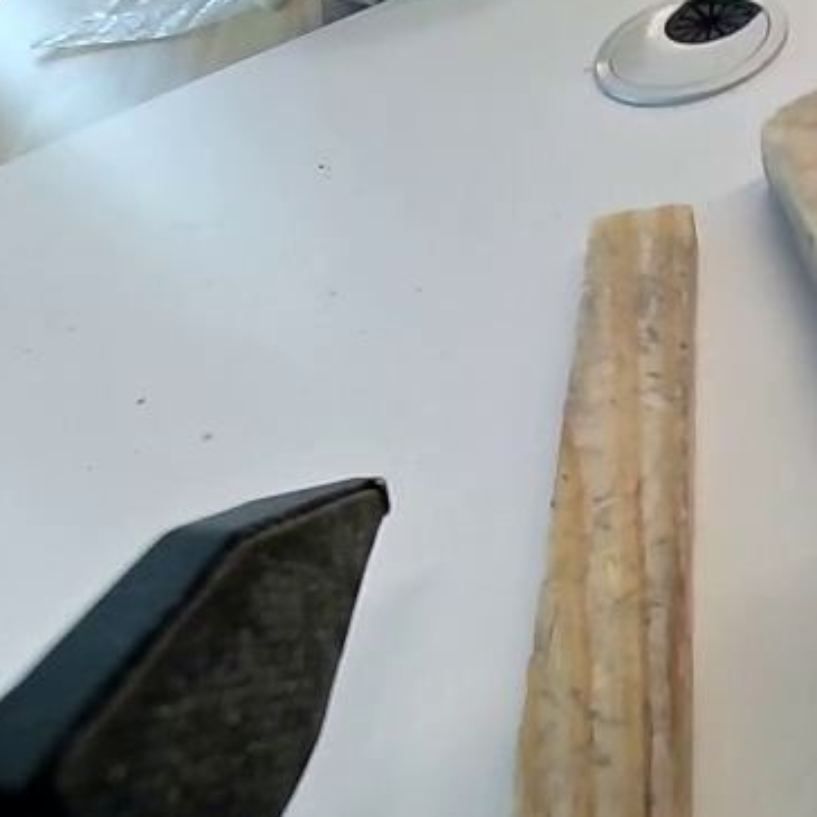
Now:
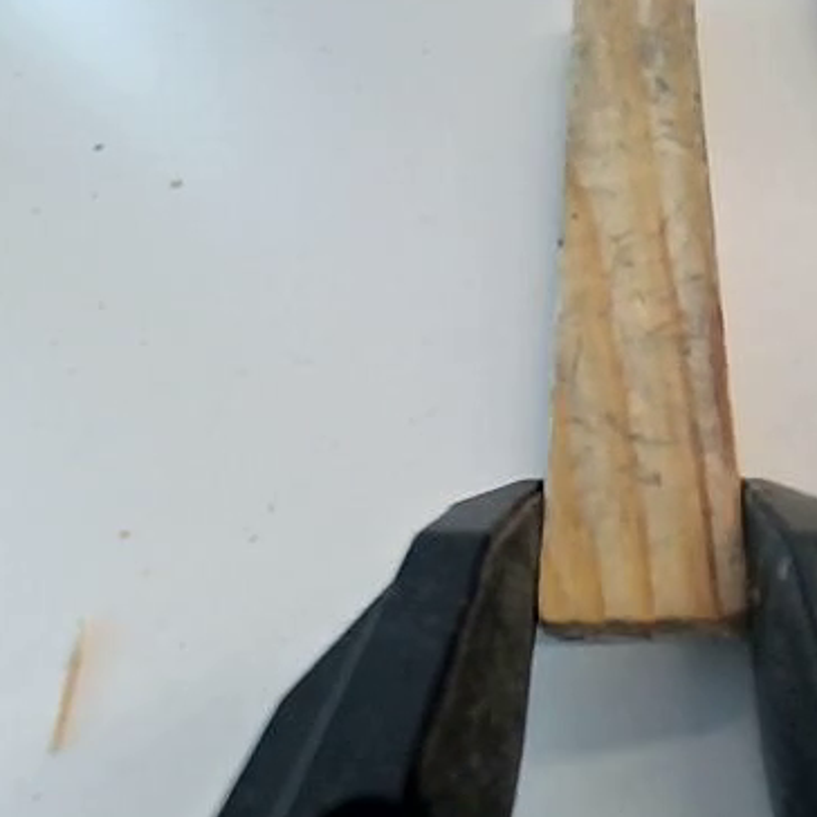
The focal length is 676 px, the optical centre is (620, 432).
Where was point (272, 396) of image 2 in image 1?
hidden
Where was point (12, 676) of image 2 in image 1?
out of view
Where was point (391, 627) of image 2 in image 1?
on the gripper
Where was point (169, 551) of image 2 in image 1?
hidden
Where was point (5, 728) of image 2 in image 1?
out of view
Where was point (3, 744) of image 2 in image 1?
out of view
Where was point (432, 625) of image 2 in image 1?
on the gripper
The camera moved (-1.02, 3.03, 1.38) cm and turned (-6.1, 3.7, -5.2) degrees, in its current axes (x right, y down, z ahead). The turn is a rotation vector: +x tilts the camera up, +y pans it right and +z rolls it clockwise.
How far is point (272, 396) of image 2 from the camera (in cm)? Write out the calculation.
Same point in image 1: hidden, so can't triangulate
Estimated depth ≈ 12.3 cm
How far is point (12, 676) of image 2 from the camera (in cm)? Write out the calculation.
Same point in image 1: out of view, so can't triangulate
Estimated depth ≈ 10.4 cm
